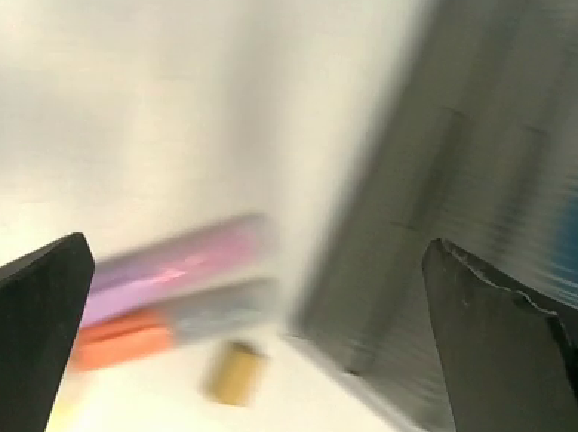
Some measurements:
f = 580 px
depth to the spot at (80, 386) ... 28 centimeters
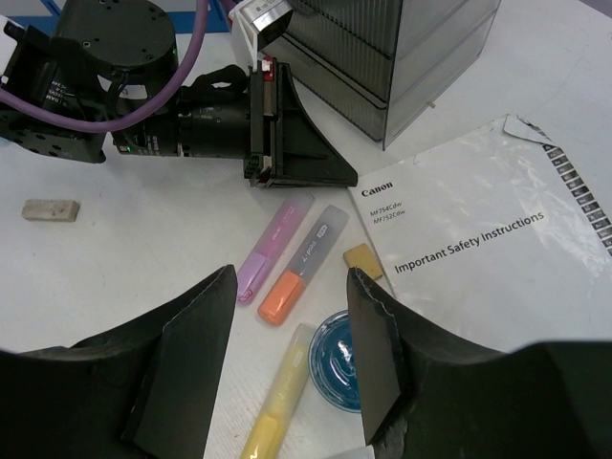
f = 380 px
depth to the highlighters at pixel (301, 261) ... 33 centimeters
